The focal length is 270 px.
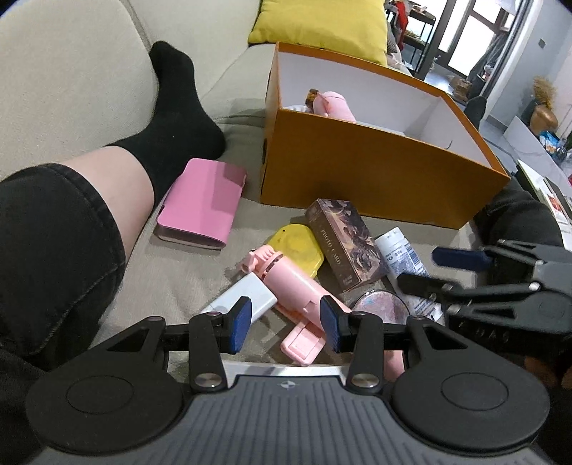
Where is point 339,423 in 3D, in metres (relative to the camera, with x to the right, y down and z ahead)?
(0.012, 0.039, 0.046)

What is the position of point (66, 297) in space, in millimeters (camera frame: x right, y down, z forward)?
(-130, 35, 117)

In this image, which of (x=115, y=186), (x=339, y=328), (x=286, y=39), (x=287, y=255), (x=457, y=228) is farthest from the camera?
(x=286, y=39)

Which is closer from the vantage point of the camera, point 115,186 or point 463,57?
point 115,186

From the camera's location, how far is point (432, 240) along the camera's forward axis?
0.313 metres

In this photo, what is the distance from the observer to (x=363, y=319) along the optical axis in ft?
0.311

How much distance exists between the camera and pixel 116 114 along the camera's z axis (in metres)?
0.244

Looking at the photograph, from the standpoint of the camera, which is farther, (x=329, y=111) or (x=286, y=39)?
(x=286, y=39)

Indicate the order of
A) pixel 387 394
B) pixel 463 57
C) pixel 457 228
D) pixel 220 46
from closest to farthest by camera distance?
pixel 387 394 < pixel 457 228 < pixel 220 46 < pixel 463 57

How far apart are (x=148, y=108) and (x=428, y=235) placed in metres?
0.417

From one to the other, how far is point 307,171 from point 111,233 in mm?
180

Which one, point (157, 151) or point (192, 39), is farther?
point (192, 39)

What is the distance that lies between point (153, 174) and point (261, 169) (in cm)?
12.5

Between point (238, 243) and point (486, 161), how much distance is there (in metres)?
0.345

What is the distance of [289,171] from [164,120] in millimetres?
178

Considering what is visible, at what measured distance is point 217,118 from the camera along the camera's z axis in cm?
38.5

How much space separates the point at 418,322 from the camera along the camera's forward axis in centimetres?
8.6

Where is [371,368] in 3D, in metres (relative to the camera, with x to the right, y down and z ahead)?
(0.024, 0.035, 0.064)

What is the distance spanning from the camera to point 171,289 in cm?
21.8

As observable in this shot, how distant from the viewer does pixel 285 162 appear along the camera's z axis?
238 mm

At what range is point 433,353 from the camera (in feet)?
0.210

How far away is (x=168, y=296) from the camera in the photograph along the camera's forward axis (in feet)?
0.703

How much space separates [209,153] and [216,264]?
6.32 inches
